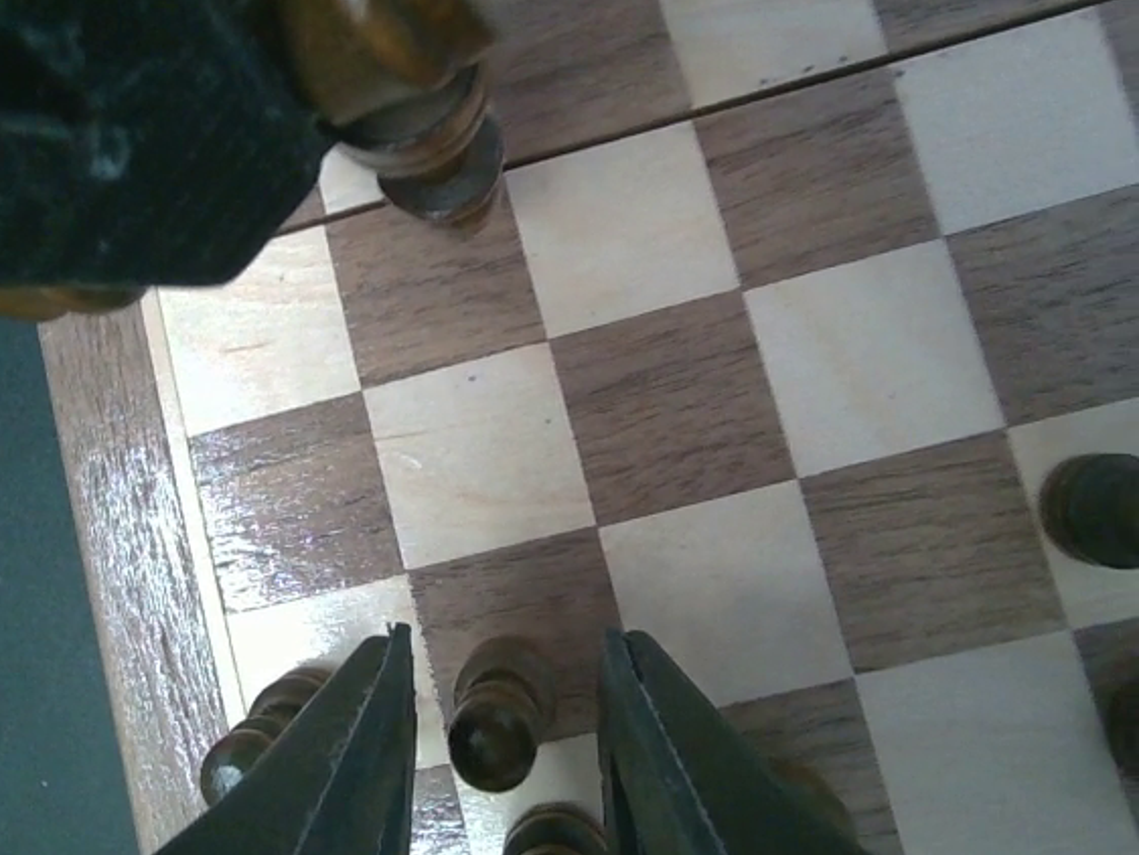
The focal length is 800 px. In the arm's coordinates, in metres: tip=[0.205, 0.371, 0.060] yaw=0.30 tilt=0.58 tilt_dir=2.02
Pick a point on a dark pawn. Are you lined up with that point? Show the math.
Dark pawn: pixel (1091, 489)
Spot straight below the gripper: (515, 650)
Offset right in the image ≈ 0.077 m
Offset up in the image ≈ 0.023 m
Image right, in the arm's axes = (cos(yaw), sin(yaw)) = (cos(0.30), sin(0.30)) = (0.955, 0.296)
Image up, in the arm's axes = (-sin(yaw), cos(yaw)) = (-0.296, 0.955)
Move = offset right × image right + offset up × image up = 0.077 × (0.955, 0.296) + 0.023 × (-0.296, 0.955) = (0.067, 0.045) m
New position = tip + move = (0.205, 0.371) + (0.067, 0.045) = (0.272, 0.416) m
Length of the move = √(0.067² + 0.045²) = 0.081 m
Lined up (within 0.02 m)? 0.081 ≥ 0.02, so no
